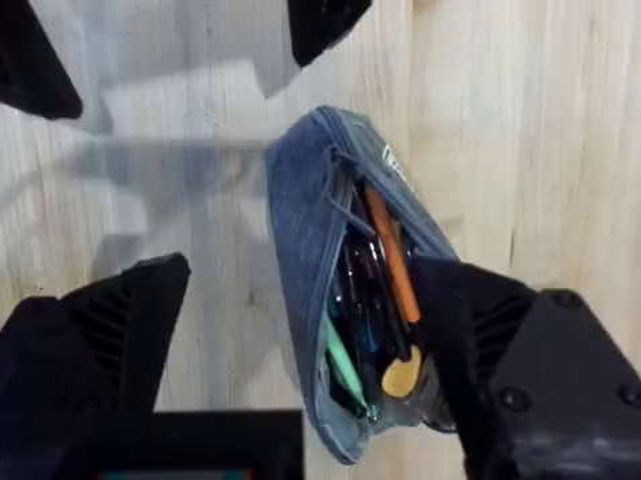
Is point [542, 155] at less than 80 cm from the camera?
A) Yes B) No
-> A
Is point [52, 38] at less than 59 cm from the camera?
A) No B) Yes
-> B
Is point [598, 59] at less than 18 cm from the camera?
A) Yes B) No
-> B
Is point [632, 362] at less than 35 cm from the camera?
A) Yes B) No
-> B
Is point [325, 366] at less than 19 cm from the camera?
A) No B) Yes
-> A
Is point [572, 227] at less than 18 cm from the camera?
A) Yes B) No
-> B
